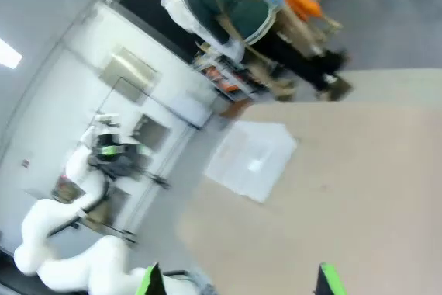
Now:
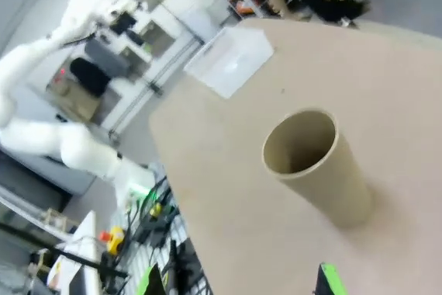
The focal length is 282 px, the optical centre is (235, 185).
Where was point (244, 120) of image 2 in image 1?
[290, 226]
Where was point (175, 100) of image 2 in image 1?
[201, 207]
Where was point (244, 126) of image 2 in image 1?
[292, 232]
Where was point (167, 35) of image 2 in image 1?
[162, 126]
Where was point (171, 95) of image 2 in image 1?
[192, 199]
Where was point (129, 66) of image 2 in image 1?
[130, 164]
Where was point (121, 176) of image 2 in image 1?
hidden
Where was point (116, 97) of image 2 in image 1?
[124, 195]
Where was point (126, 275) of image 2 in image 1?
out of view
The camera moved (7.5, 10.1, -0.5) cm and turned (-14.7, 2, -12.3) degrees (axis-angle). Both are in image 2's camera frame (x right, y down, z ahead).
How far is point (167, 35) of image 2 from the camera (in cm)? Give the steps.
In image 1: (162, 126)
Lens distortion: too large to triangulate
Depth ≈ 347.1 cm
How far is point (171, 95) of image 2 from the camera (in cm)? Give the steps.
In image 1: (192, 199)
Lens distortion: too large to triangulate
Depth ≈ 103.8 cm
